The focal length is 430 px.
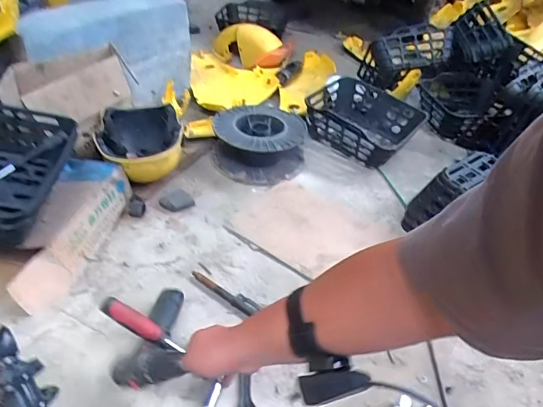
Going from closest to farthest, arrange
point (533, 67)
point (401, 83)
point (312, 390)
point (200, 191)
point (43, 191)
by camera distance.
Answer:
point (312, 390), point (43, 191), point (200, 191), point (533, 67), point (401, 83)

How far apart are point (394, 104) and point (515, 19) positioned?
124.0cm

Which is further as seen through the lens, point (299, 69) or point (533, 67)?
point (299, 69)

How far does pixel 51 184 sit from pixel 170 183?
27.5 cm

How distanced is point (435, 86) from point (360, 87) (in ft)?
1.077

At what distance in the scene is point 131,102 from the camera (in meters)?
1.171

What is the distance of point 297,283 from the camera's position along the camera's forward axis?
0.881 m

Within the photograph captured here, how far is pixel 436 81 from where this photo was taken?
1.560m

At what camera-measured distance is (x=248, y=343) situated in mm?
476

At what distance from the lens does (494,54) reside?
4.897 ft

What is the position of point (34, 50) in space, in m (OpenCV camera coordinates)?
(-0.575, -0.372, 1.032)

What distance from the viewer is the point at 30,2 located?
122.1 cm

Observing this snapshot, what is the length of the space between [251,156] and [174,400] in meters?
0.630

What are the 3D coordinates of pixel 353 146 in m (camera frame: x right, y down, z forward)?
(0.240, -0.166, 1.249)

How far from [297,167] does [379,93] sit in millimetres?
502

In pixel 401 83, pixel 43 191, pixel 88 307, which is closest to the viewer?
pixel 88 307

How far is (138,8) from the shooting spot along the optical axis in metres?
1.261

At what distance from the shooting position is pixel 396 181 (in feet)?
4.123

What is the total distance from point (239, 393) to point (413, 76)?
126.8 cm

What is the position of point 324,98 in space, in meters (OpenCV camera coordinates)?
(0.165, -0.328, 1.334)

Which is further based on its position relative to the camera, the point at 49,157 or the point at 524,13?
the point at 524,13

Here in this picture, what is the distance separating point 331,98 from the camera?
1.388 meters

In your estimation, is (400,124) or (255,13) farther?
(255,13)
